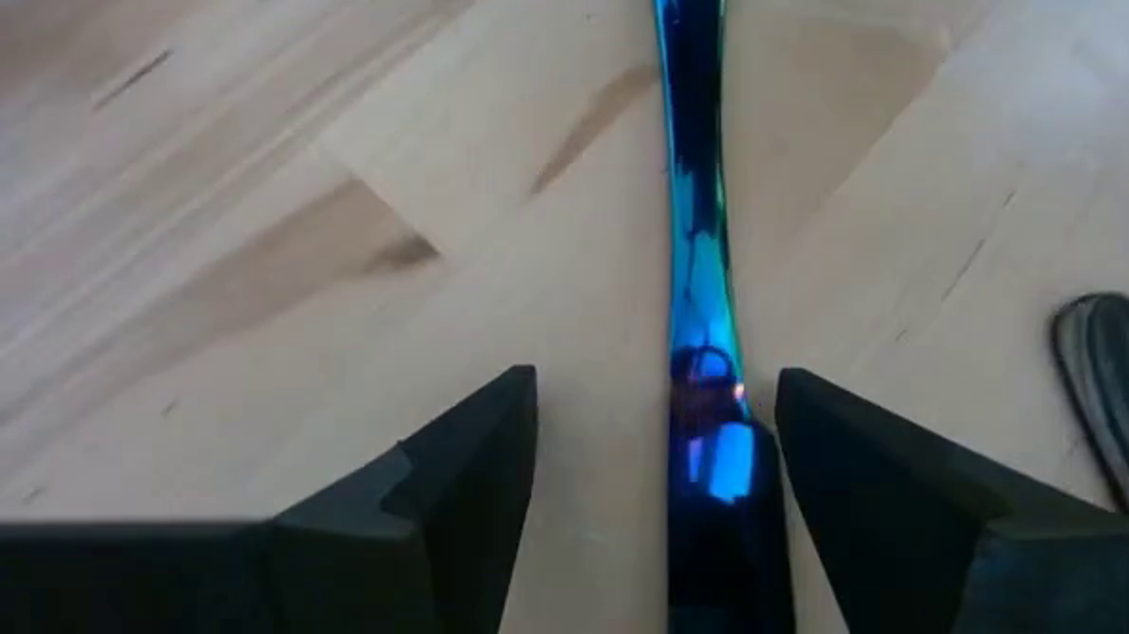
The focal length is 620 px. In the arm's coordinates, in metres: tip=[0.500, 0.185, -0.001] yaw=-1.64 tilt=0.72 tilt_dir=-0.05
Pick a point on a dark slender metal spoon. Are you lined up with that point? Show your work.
Dark slender metal spoon: at (727, 555)
Spot straight below the gripper: (663, 394)
Error right in the image ≈ 0.010 m
Error up in the image ≈ -0.026 m
Image right, in the arm's axes = (cos(yaw), sin(yaw)) = (cos(-1.64), sin(-1.64)) = (-0.069, -0.998)
Image up, in the arm's axes = (-sin(yaw), cos(yaw)) = (0.998, -0.069)
Move = error right × image right + error up × image up = 0.010 × (-0.069, -0.998) + (-0.026) × (0.998, -0.069) = (-0.027, -0.008) m
Goal = tip + move = (0.500, 0.185) + (-0.027, -0.008) = (0.473, 0.177) m
Distance to move = √((-0.027)² + (-0.008)²) = 0.028 m
Lined up (within 0.02 m)? 0.028 ≥ 0.02, so no
